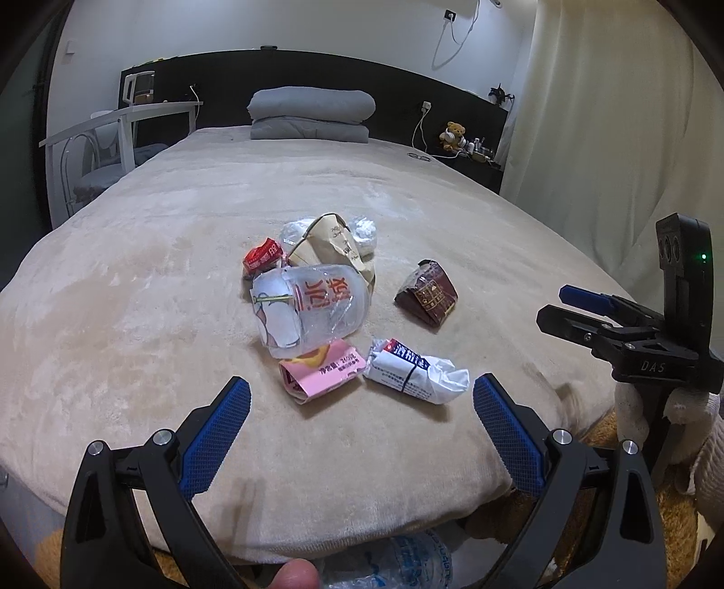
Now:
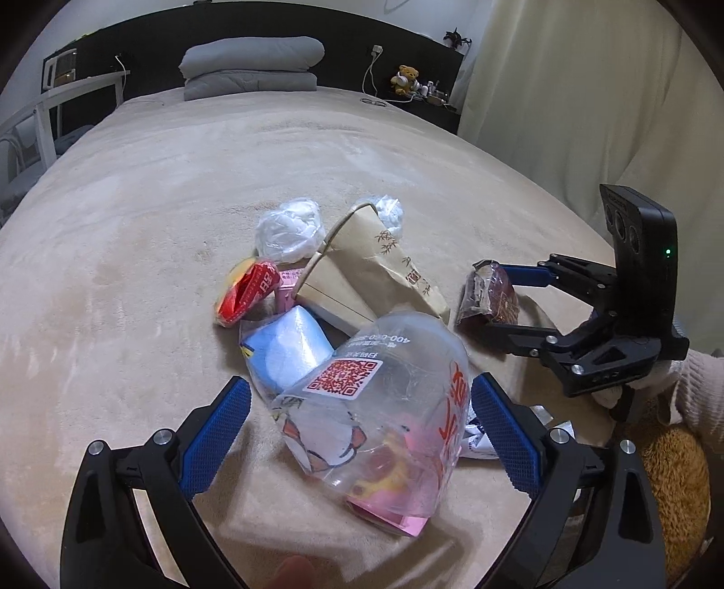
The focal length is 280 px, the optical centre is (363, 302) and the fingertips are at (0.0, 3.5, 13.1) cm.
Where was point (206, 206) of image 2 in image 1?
[253, 217]
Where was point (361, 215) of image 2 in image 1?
[326, 218]
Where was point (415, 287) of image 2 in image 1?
[347, 255]
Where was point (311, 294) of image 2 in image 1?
[295, 259]
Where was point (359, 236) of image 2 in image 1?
[322, 228]
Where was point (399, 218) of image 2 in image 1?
[372, 233]
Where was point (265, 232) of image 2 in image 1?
[284, 233]
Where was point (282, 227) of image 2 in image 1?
[294, 231]
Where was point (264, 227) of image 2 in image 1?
[284, 230]
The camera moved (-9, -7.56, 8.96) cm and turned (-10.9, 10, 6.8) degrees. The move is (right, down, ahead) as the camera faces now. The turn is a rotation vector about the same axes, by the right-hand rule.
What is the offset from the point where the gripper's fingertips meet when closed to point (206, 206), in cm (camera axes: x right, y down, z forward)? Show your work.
In image 1: (253, 217)
Lens distortion: too large to triangulate
Depth ≈ 22.5 cm
Right of the camera ≈ -15.0 cm
Down from the camera ≈ -9.2 cm
Offset = (right, down, depth) - fingertips = (-15.0, -9.2, 22.5) - (0.0, 3.5, 13.1) = (-15.0, -12.7, 9.4) cm
Between the fingers? no
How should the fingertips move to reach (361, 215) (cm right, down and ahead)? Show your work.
In image 1: (326, 218)
Lens distortion: small
Without the rotation = (326, 218) rotated by (10.9, -10, -6.8) degrees = (255, 159)
Disparity in x = 255 - 361 = -106 px
Pixels from centre = 255 - 363 = -108 px
Depth = (focal length * move right - pixels from centre * move ahead) / disparity = (280 * (-9) - (-108) * 8.96) / (-106) = (-2520 - (-967.68)) / (-106) = -1552.32 / (-106) = 14.6 cm
Right of the camera ≈ -0.1 cm
Down from the camera ≈ -4.7 cm
Offset = (right, down, depth) - fingertips = (-0.1, -4.7, 14.6) - (0.0, 3.5, 13.1) = (-0.1, -8.2, 1.5) cm
Between the fingers? no
